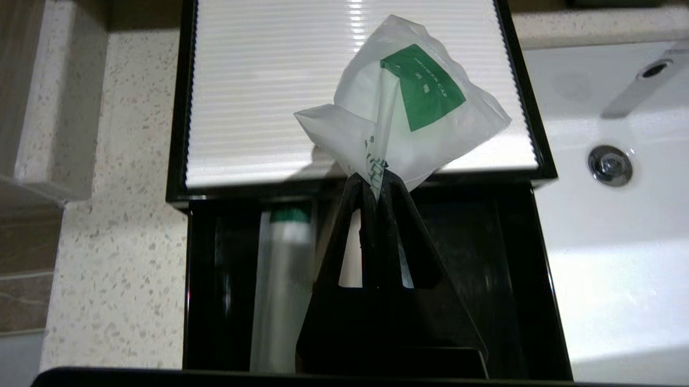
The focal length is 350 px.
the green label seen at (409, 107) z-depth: 126 mm
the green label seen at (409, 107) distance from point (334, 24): 133 mm
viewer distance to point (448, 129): 133 mm
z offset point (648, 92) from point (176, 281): 155 mm
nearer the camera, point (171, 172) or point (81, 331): point (171, 172)
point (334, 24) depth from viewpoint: 227 mm
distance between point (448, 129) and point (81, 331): 251 mm
